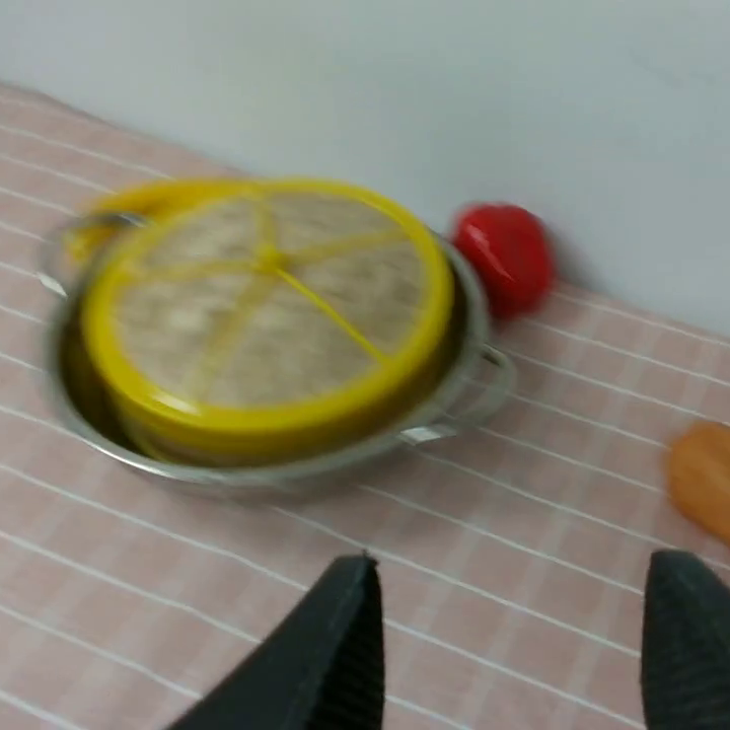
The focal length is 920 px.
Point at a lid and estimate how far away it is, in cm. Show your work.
Position in the image: (271, 300)
Opposite edges: (85, 307), (449, 307)
Size in the image = 449 - 85 = 364 px
True size ≈ 23.3 cm
Depth = focal length * true size / size in the image = 920 * 23.3 / 364 = 58.9 cm
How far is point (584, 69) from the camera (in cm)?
63.6
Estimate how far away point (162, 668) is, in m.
0.50
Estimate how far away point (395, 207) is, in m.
0.64
